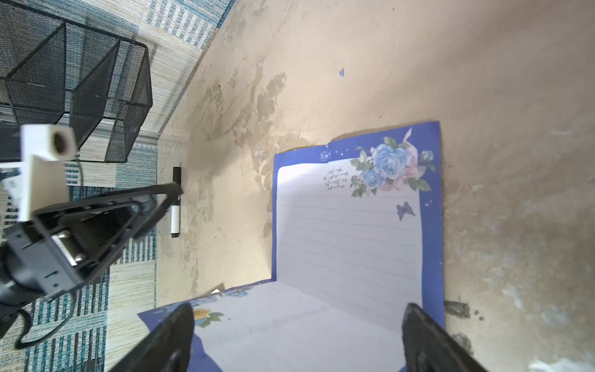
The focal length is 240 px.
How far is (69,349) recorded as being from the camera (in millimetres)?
603

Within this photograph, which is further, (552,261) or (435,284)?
(435,284)

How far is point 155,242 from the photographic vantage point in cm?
76.4

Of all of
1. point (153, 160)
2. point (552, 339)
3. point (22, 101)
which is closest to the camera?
point (552, 339)

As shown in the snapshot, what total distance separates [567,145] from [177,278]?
603 millimetres

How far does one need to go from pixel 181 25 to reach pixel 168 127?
0.972 ft

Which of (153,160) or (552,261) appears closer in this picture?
(552,261)

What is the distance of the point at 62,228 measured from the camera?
197 mm

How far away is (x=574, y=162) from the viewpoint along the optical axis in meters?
0.103

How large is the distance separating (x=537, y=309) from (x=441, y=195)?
63 millimetres

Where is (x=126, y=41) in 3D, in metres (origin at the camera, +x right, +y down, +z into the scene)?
(-0.316, -0.249, 0.436)

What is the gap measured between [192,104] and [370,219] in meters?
0.474

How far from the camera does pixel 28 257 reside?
7.63 inches

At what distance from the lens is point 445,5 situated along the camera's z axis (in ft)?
0.473

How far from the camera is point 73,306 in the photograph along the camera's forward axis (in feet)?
2.006

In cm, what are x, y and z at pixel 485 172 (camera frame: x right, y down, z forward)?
(10.1, -0.7, 12.6)

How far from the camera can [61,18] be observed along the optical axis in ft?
1.238

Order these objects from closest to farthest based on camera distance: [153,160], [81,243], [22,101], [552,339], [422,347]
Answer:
[422,347] < [552,339] < [81,243] < [22,101] < [153,160]

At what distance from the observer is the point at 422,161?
0.151 m

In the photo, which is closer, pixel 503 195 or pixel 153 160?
pixel 503 195

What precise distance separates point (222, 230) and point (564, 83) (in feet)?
1.206

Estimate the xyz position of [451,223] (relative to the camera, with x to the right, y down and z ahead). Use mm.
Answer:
(90, 20, 137)

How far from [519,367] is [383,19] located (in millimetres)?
210
